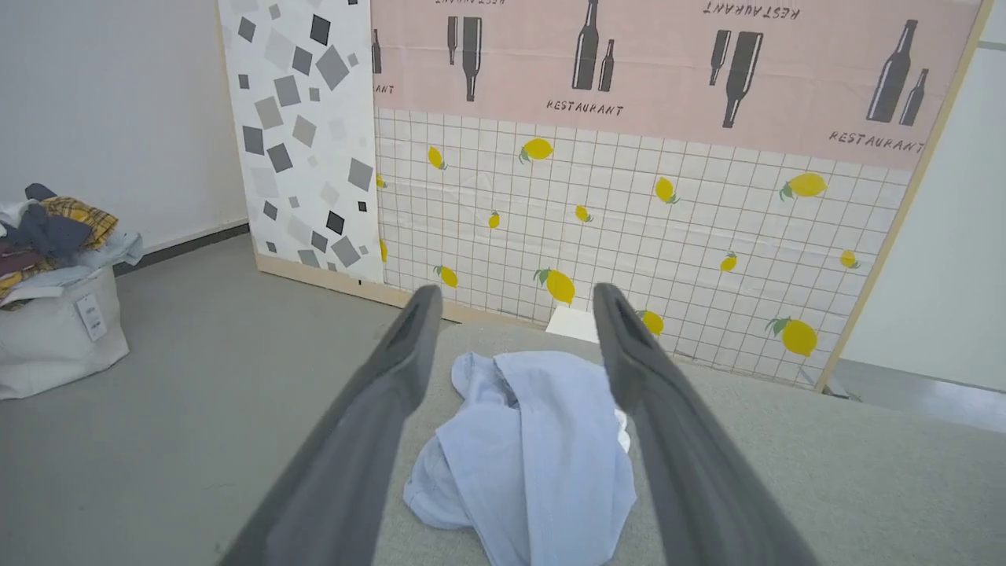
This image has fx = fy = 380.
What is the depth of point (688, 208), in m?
0.90
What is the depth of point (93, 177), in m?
1.24
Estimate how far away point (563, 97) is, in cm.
89.3
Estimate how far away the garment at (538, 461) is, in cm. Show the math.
Actual size ≈ 16.1 cm
Edges: (443, 424), (635, 500)
Size in pixels = √((635 - 443)² + (500 - 424)²) = 206 px
Distance from the camera = focal length · actual size / size in pixels = 380 · 16.1 / 206 = 29.7 cm
